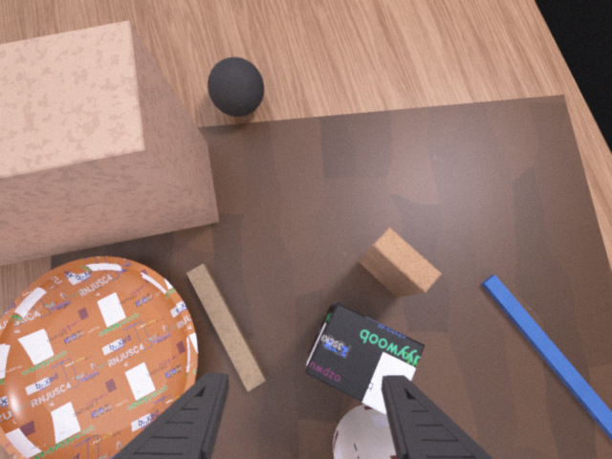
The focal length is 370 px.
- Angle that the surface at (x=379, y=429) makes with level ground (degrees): 90
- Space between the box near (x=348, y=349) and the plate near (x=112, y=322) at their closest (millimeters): 72
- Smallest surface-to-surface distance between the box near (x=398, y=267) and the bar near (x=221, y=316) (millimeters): 98
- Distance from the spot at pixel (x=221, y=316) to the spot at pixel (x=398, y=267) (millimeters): 130
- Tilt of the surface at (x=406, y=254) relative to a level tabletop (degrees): 0
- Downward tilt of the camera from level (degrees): 77
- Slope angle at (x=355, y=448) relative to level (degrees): 90
